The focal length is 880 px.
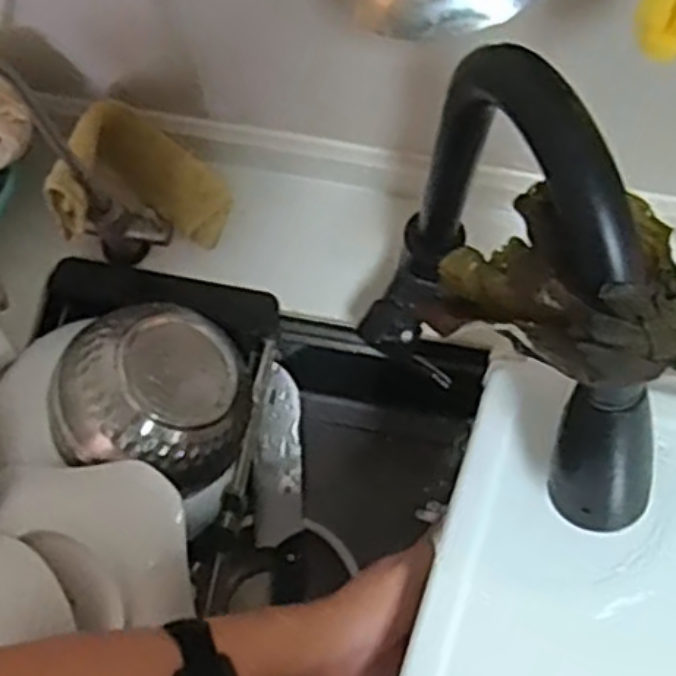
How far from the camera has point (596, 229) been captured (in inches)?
13.85

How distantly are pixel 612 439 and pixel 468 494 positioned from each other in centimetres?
12.1

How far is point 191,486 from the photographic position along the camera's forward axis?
0.67 meters

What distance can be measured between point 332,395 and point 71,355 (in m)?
0.33

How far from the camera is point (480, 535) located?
50.4cm

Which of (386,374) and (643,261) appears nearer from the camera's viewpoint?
(643,261)

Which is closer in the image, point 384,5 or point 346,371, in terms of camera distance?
point 384,5

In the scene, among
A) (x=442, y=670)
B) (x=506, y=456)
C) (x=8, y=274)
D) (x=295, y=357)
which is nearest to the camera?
(x=442, y=670)

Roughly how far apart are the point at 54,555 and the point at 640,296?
0.44 metres

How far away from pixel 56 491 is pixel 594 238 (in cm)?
44.2

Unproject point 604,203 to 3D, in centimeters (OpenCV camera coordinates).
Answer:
(10.6, -5.4, 35.0)

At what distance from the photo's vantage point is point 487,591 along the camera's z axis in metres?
0.49

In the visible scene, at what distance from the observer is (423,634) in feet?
1.57

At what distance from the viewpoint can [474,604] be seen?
48.5 cm

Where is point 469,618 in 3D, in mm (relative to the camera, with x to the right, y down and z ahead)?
(72, 154, 482)

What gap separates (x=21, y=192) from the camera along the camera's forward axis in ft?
2.33

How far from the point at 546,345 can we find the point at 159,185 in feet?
1.42

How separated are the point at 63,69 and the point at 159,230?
14.9 centimetres

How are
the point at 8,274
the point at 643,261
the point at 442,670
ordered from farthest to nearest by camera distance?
the point at 8,274, the point at 442,670, the point at 643,261

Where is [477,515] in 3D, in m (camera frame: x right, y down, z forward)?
(0.081, 0.103, 0.509)

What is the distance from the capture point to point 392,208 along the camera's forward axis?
0.74 meters

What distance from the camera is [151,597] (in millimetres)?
590
